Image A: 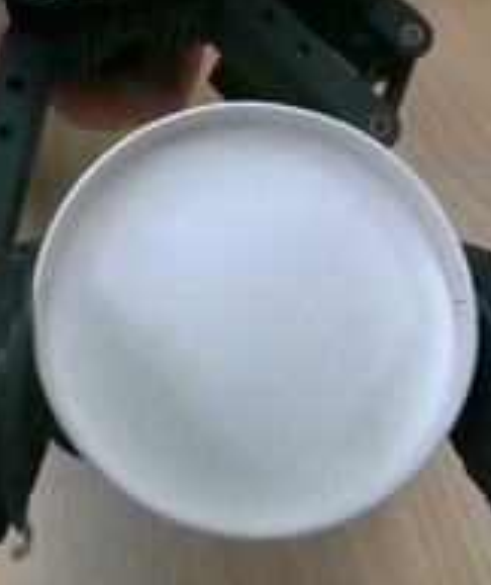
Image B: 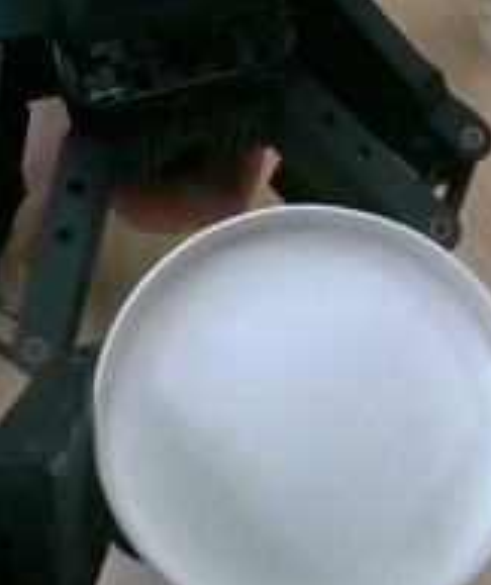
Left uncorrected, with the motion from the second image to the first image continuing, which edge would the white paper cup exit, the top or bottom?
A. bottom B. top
B

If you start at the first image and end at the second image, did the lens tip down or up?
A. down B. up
B

